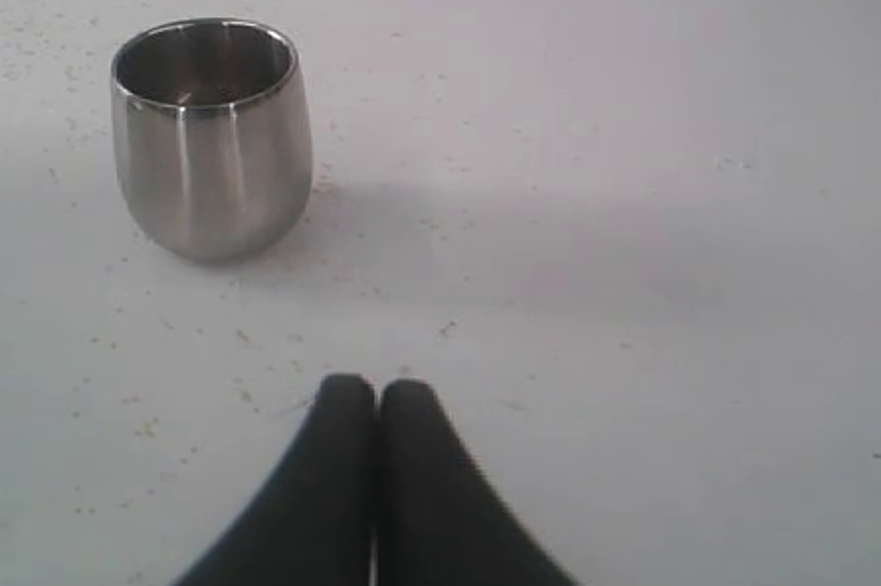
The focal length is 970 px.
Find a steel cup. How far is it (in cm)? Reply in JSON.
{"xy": [210, 143], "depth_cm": 35.2}
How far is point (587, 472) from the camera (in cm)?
31.1
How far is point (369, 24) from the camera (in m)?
0.554
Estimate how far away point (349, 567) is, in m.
0.079
